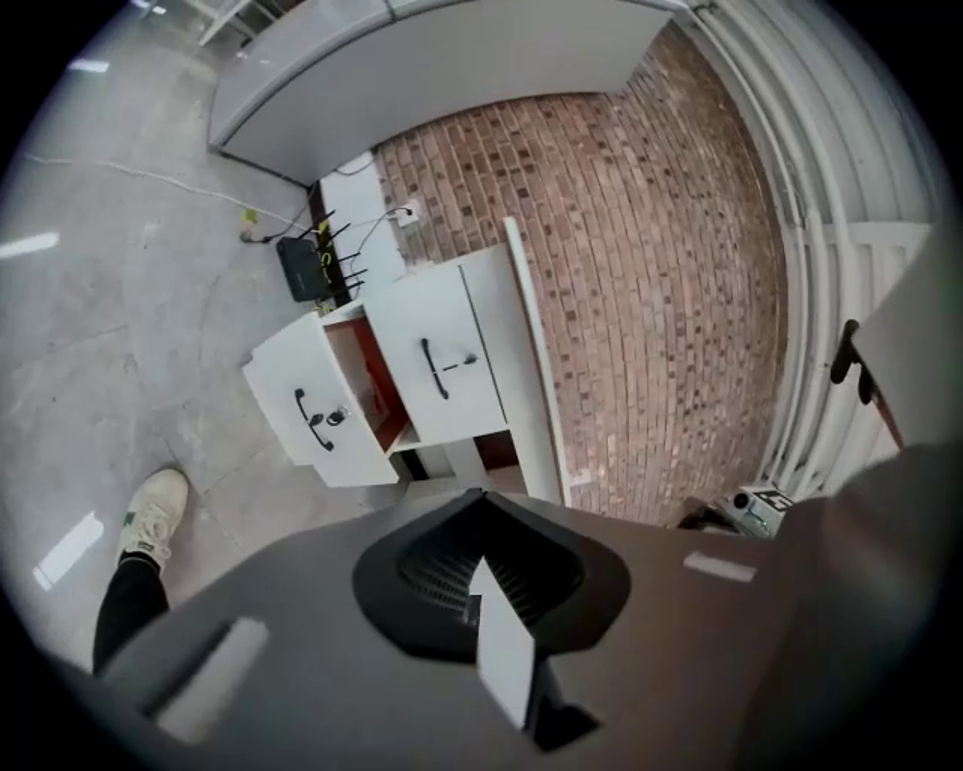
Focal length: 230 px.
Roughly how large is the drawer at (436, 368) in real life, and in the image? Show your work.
Real size ≈ 30.3 cm
Edge pixels: (409, 278), (457, 436)
Apparent size = sqrt((457 - 409)^2 + (436 - 278)^2) = 165 px
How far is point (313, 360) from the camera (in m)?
0.282
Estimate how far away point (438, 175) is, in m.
0.737
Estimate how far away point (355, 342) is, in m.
0.533
